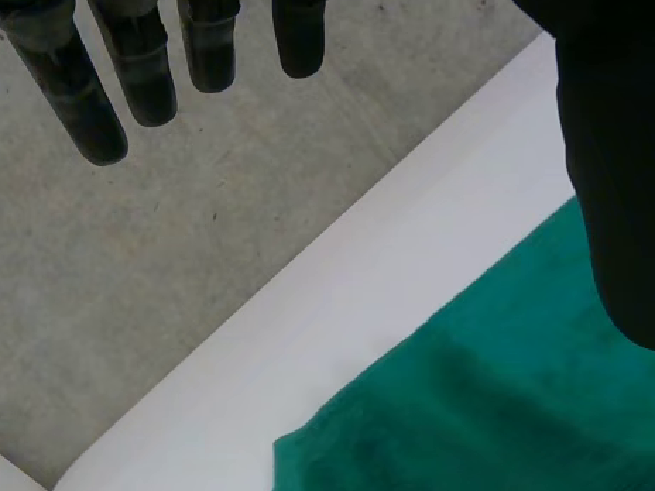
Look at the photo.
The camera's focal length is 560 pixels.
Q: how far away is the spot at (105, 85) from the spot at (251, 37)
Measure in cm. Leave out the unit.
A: 16.8
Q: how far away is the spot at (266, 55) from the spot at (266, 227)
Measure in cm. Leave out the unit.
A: 19.4
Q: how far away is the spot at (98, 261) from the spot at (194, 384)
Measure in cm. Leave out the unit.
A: 17.7
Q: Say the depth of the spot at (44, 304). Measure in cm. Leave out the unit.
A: 60.0
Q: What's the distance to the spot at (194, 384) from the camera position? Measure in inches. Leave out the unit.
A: 22.5
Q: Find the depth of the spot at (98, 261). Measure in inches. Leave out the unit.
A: 24.1
